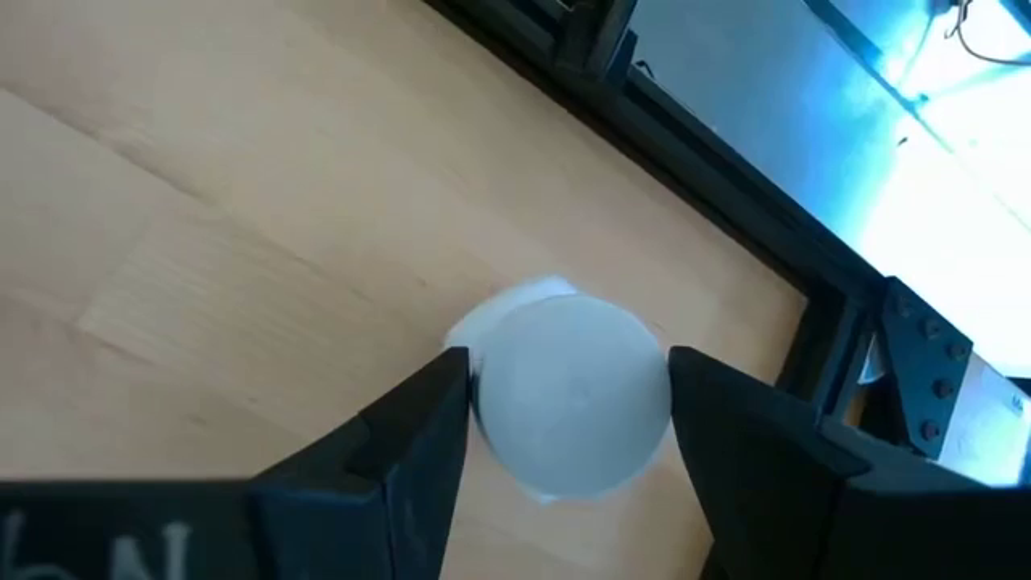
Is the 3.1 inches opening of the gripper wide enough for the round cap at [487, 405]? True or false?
True.
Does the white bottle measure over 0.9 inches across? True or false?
True.
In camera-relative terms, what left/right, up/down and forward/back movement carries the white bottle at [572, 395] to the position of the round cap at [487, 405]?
Left: 0.6 inches; down: 0.1 inches; back: 0.1 inches.
